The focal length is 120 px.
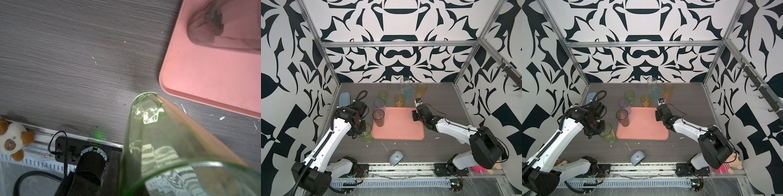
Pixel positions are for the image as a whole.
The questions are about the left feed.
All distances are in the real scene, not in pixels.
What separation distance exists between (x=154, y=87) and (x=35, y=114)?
28.3 centimetres

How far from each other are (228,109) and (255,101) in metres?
0.06

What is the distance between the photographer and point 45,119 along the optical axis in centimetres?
27.1

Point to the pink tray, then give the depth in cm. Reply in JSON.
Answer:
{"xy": [213, 86], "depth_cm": 24.9}

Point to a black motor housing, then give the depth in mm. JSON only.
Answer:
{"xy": [89, 166], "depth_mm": 250}

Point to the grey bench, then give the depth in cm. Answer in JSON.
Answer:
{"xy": [59, 64], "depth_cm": 22.8}

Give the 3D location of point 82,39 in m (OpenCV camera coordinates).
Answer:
(-0.093, -0.105, 0.213)

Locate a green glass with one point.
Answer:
(168, 146)

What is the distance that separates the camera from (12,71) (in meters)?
0.23

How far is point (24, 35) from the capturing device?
20.8 cm

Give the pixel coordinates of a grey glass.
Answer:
(226, 28)

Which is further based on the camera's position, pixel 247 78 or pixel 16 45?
pixel 247 78

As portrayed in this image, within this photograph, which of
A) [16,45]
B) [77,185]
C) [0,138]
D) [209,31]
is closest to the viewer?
[209,31]

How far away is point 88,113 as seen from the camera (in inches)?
10.51

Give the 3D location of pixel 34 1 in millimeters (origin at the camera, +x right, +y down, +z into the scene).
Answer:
(-171, -161, 190)

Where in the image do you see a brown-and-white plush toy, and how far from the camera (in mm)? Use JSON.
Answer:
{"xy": [8, 139], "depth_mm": 243}

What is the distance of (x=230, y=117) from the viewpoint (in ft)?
0.91

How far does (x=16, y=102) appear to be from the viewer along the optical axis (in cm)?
25.5

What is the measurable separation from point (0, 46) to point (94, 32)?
0.20 metres

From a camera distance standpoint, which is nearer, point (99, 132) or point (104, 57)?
point (104, 57)

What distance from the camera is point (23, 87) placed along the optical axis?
0.24 meters

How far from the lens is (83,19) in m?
0.20

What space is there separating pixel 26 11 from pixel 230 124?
466 mm
